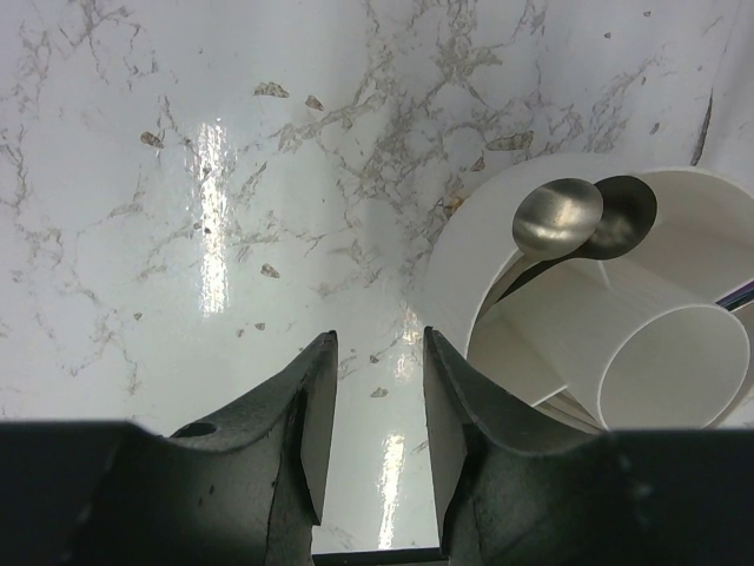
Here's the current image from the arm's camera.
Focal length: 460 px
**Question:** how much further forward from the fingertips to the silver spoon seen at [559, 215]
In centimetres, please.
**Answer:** Roughly 3.6 centimetres.

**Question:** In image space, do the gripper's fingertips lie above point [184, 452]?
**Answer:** Yes.

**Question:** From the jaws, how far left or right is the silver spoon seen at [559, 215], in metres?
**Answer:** 0.061 metres to the right.

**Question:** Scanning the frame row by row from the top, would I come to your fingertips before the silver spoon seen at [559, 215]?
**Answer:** No.

